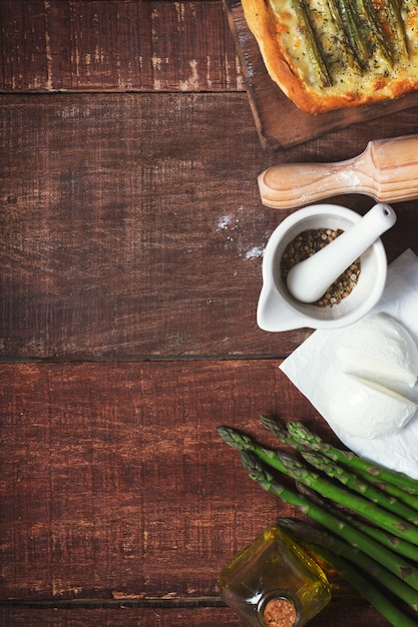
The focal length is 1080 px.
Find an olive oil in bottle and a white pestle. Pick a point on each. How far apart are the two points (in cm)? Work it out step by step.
Olive oil in bottle: pixel (275, 583), depth: about 78.0 cm
White pestle: pixel (338, 254), depth: about 73.1 cm
Offset in the image plane: about 23.9 cm
Depth offset = 78.0 - 73.1 = 4.9 cm
Straight-line distance = sqrt(offset in the image plane^2 + depth offset^2) = sqrt(23.9^2 + 4.9^2) = 24.4 cm
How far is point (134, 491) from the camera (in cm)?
82.2
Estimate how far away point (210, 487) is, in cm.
82.0
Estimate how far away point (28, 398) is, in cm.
81.9
